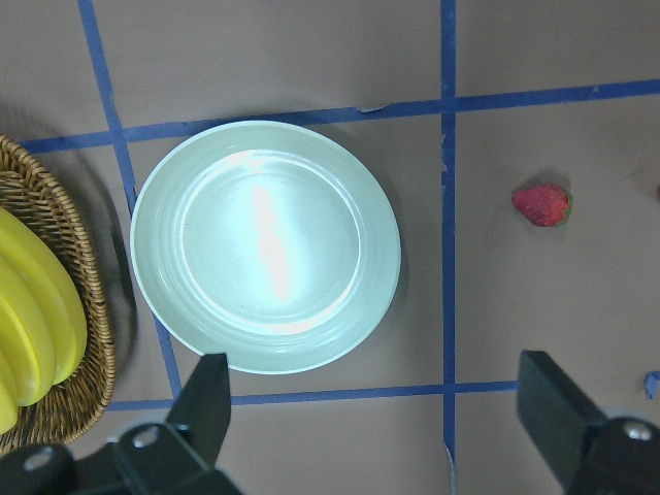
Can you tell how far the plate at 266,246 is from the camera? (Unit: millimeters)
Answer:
367 mm
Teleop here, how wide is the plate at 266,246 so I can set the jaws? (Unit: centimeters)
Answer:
19.5 cm
